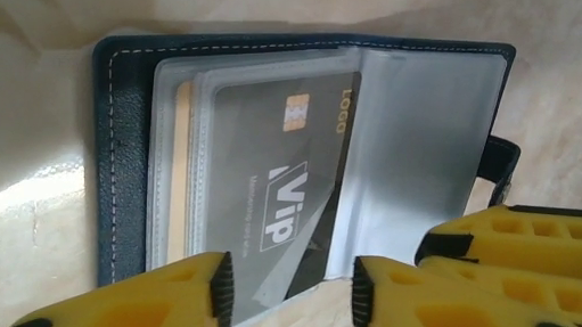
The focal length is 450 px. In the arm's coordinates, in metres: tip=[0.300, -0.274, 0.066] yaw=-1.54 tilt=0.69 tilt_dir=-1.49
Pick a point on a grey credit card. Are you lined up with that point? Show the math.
Grey credit card: pixel (278, 145)
Spot straight below the gripper: (199, 189)
Error right in the picture ≈ 0.025 m
Error up in the picture ≈ 0.005 m
Picture right, in the arm's axes = (cos(yaw), sin(yaw)) = (cos(-1.54), sin(-1.54)) = (0.031, -1.000)
Picture up, in the arm's axes = (-sin(yaw), cos(yaw)) = (1.000, 0.031)
Move = error right × picture right + error up × picture up = 0.025 × (0.031, -1.000) + 0.005 × (1.000, 0.031) = (0.006, -0.025) m
Target = tip + move = (0.300, -0.274) + (0.006, -0.025) = (0.306, -0.299) m
Distance to move = √(0.006² + (-0.025)²) = 0.026 m
Lined up (within 0.02 m)? 0.026 ≥ 0.02, so no
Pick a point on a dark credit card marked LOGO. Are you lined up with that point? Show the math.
Dark credit card marked LOGO: pixel (283, 202)
Spot straight below the gripper: (199, 189)
Error right in the picture ≈ 0.028 m
Error up in the picture ≈ -0.016 m
Picture right, in the arm's axes = (cos(yaw), sin(yaw)) = (cos(-1.54), sin(-1.54)) = (0.031, -1.000)
Picture up, in the arm's axes = (-sin(yaw), cos(yaw)) = (1.000, 0.031)
Move = error right × picture right + error up × picture up = 0.028 × (0.031, -1.000) + (-0.016) × (1.000, 0.031) = (-0.015, -0.028) m
Target = tip + move = (0.300, -0.274) + (-0.015, -0.028) = (0.285, -0.302) m
Distance to move = √((-0.015)² + (-0.028)²) = 0.032 m
Lined up (within 0.02 m)? 0.032 ≥ 0.02, so no
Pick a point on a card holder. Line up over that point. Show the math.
Card holder: pixel (409, 84)
Spot straight below the gripper: (199, 189)
Error right in the picture ≈ 0.079 m
Error up in the picture ≈ 0.014 m
Picture right, in the arm's axes = (cos(yaw), sin(yaw)) = (cos(-1.54), sin(-1.54)) = (0.031, -1.000)
Picture up, in the arm's axes = (-sin(yaw), cos(yaw)) = (1.000, 0.031)
Move = error right × picture right + error up × picture up = 0.079 × (0.031, -1.000) + 0.014 × (1.000, 0.031) = (0.016, -0.079) m
Target = tip + move = (0.300, -0.274) + (0.016, -0.079) = (0.316, -0.353) m
Distance to move = √(0.016² + (-0.079)²) = 0.081 m
Lined up already (within 0.02 m)? 0.081 ≥ 0.02, so no
